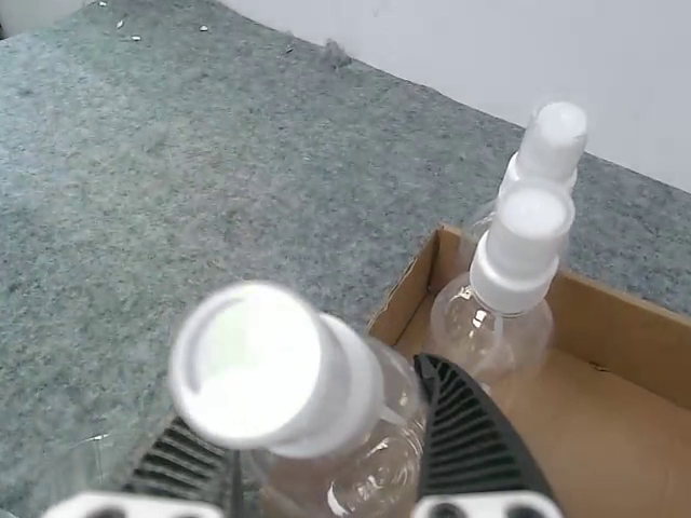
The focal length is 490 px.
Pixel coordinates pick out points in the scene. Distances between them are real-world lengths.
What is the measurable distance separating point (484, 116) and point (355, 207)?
0.165 m

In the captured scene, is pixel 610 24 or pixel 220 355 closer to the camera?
pixel 220 355

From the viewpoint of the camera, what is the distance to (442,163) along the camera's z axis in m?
0.378

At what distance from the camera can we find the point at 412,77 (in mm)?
455

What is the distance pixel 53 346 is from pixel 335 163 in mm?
220

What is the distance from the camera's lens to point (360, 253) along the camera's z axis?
1.024 feet

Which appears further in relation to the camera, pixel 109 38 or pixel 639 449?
pixel 109 38

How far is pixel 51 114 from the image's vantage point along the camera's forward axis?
0.412m

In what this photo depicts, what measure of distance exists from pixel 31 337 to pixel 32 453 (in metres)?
0.069

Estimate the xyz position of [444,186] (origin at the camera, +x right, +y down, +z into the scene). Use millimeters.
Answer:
(66, -55, 360)

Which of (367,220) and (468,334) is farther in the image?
(367,220)

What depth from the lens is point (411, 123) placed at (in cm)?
41.4

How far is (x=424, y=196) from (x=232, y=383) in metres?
0.297

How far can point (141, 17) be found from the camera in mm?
536

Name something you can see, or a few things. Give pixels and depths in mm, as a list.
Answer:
- capped bottle (266, 367): 68 mm

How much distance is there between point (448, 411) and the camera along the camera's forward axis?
104mm

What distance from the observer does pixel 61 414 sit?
0.776 feet

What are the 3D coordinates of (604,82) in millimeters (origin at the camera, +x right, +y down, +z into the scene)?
(181, -129, 356)
